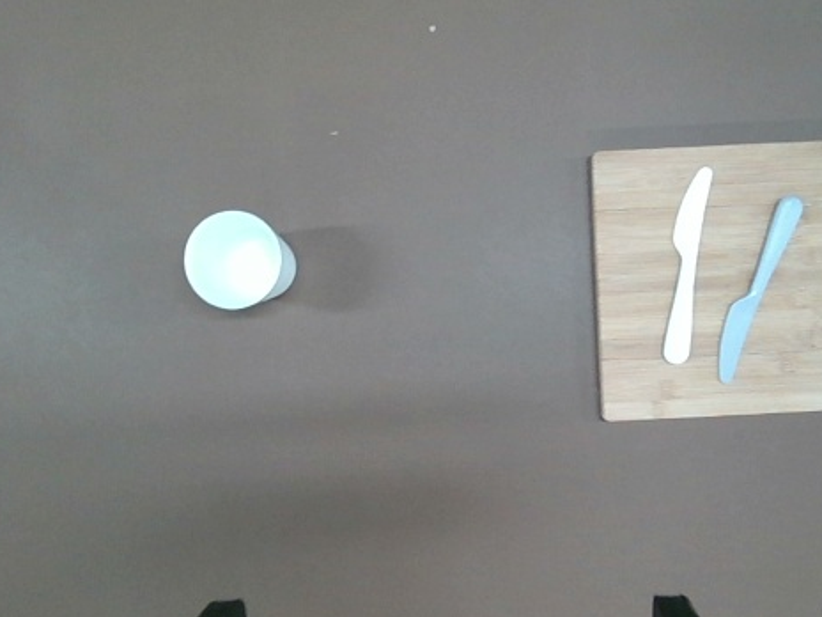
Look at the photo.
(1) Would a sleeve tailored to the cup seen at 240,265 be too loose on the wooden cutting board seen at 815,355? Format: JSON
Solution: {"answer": "no"}
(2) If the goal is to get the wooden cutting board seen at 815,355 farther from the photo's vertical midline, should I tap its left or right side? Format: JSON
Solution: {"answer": "left"}
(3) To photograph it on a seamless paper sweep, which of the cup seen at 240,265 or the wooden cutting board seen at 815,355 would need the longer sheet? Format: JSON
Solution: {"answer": "the wooden cutting board"}
